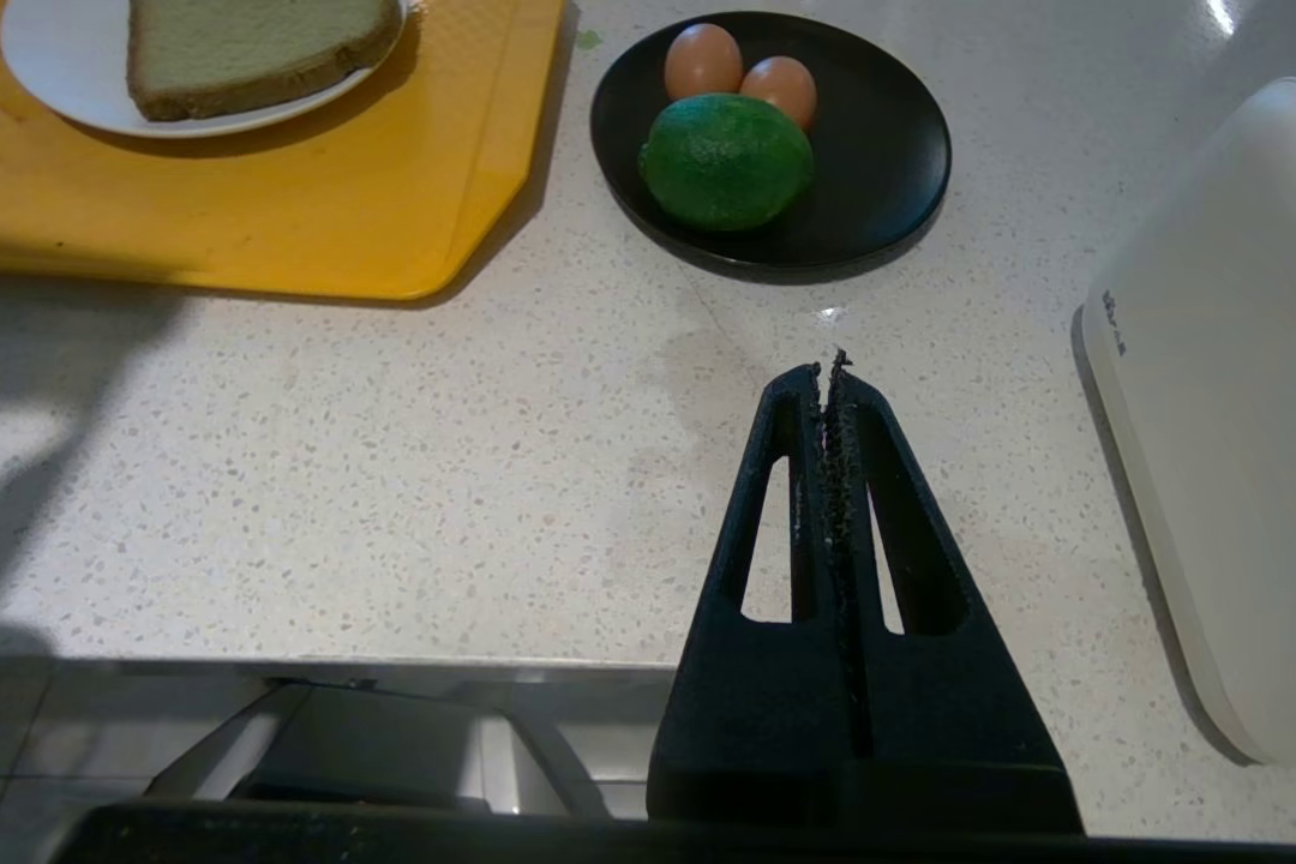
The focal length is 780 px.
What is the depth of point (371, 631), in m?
0.304
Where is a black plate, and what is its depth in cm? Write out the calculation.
Position in the image: (863, 211)
Edge pixels: (593, 141), (949, 141)
Apparent span = 949 − 593 = 356 px
Real span ≈ 19.9 cm
Depth = focal length × real span ÷ apparent span = 780 × 19.9 ÷ 356 = 43.6 cm
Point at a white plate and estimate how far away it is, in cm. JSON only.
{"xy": [47, 40], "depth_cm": 40.7}
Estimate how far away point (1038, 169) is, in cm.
46.3
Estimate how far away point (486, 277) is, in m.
0.386
